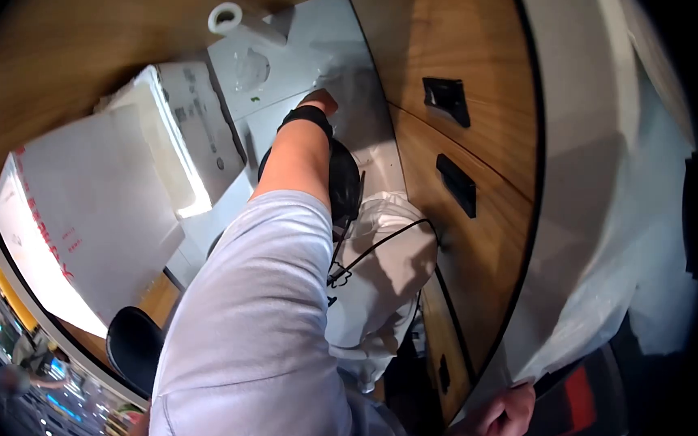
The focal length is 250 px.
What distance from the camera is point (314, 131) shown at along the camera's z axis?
30.6cm

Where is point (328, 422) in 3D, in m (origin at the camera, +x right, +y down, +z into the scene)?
(-0.008, 0.114, 0.105)

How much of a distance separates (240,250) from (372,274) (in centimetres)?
24.0

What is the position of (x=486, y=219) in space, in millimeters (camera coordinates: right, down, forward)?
(155, 1, 250)

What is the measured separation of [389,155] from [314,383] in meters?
0.844

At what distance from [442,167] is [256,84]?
0.653 m

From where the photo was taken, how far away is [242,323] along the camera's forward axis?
11.3 cm

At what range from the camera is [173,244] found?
561 mm

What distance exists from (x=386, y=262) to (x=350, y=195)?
0.560m

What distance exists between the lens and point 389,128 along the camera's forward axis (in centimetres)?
77.0

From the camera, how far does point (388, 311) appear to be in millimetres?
385

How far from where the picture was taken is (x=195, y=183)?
57.5cm

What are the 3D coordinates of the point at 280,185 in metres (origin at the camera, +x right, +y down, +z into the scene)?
(-0.063, -0.030, 0.225)

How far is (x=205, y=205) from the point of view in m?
0.603

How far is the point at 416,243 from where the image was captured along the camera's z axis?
1.317ft

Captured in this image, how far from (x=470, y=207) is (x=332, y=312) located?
23.4cm

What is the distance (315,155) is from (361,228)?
0.931 ft

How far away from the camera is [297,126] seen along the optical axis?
29.8 centimetres

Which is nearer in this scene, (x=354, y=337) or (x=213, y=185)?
(x=354, y=337)
